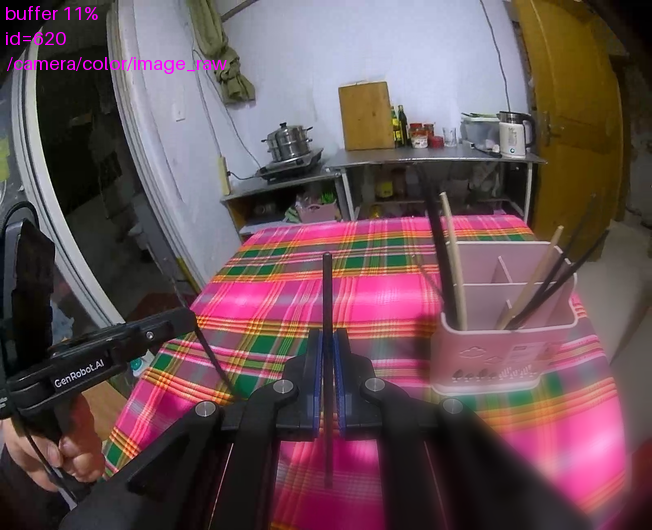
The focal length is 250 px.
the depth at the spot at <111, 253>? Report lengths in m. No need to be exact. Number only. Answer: 2.27
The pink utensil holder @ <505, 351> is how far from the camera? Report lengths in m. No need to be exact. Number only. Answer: 0.18
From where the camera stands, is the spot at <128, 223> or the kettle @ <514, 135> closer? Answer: kettle @ <514, 135>
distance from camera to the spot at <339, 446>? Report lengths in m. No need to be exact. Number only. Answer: 0.22
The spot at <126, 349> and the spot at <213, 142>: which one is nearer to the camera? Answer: spot at <126, 349>
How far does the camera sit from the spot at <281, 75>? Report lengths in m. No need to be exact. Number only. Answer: 1.26
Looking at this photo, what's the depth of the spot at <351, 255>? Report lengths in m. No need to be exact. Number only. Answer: 0.51
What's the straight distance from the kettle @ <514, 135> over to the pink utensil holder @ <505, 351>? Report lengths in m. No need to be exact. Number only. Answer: 1.21
